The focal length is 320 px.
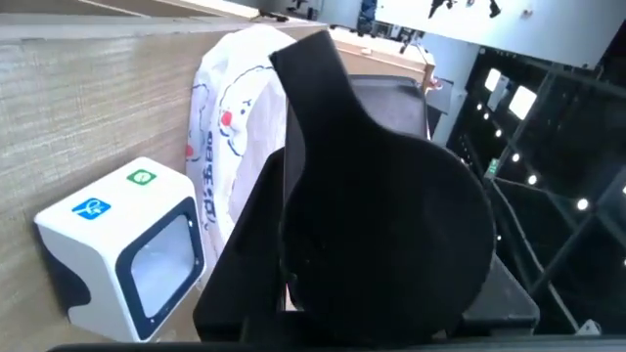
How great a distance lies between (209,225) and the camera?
0.342 metres

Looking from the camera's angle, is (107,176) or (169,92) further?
(169,92)

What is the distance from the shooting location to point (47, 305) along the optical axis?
0.766 feet

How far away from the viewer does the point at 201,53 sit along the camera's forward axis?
1.048 ft

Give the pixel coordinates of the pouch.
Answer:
(381, 225)

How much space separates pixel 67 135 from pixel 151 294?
0.425 feet

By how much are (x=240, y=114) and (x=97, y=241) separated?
0.156m

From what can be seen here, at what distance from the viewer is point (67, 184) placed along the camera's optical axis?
218 mm

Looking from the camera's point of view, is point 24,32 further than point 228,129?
No

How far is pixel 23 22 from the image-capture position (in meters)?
0.175

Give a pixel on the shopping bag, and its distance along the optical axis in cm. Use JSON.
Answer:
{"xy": [234, 116], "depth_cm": 30.1}

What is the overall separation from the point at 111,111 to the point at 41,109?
51mm

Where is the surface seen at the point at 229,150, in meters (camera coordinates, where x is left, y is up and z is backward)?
(0.079, 0.022, -0.307)

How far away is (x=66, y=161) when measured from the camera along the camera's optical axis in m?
0.212

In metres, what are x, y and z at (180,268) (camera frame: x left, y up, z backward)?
(0.114, -0.083, -0.278)

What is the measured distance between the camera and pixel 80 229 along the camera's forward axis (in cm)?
19.8

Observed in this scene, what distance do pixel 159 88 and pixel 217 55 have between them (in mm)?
74

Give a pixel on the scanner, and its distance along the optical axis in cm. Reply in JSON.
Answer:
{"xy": [127, 243], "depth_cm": 21.0}

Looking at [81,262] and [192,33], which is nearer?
[81,262]

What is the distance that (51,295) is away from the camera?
0.234 meters
